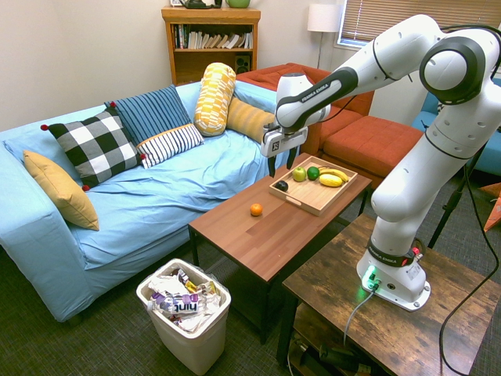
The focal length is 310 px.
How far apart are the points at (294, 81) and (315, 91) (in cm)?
15.3
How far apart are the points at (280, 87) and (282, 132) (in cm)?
14.6
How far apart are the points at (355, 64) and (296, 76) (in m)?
0.227
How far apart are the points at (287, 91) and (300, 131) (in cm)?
18.9
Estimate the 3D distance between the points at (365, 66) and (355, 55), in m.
0.041
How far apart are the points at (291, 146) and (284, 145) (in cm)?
4.0
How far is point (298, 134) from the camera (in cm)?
108.4
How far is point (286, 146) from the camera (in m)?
1.061
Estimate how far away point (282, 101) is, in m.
0.861
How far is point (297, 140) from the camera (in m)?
1.090
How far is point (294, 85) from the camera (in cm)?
92.3
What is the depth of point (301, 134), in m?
1.093
